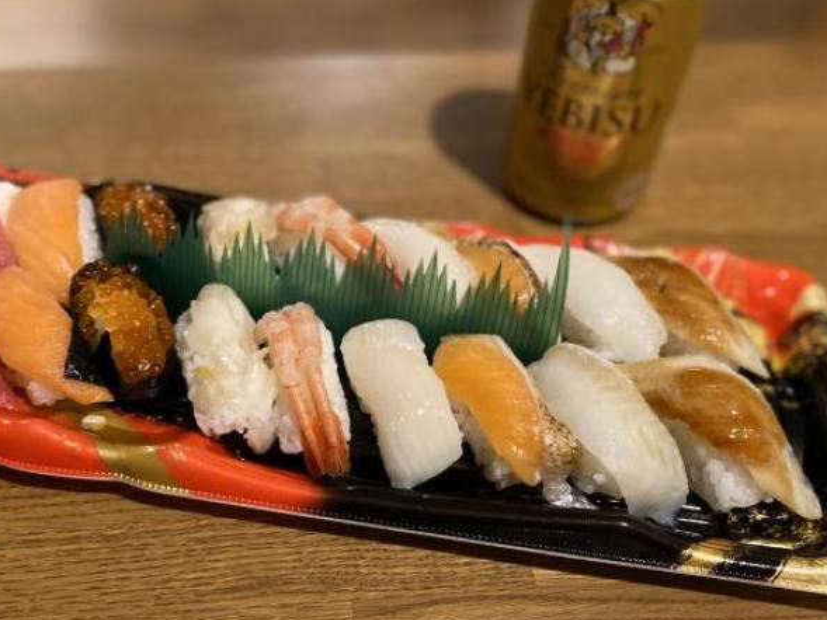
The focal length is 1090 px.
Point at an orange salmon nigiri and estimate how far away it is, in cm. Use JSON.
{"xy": [501, 410], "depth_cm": 32.6}
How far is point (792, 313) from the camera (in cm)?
41.1
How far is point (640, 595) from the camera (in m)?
0.336
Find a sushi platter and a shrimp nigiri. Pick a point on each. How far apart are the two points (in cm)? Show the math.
Sushi platter: at (372, 373), depth ≈ 33.4 cm
Shrimp nigiri: at (306, 389), depth ≈ 33.1 cm
Gap in the image plane ≈ 2.1 cm
Depth gap = 33.4 − 33.1 = 0.3 cm
Distance = √(gap in the image plane² + depth gap²) = √(2.1² + 0.3²) = 2.1 cm
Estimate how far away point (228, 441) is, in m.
0.342
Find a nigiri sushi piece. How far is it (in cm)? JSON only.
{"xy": [725, 434], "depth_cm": 33.0}
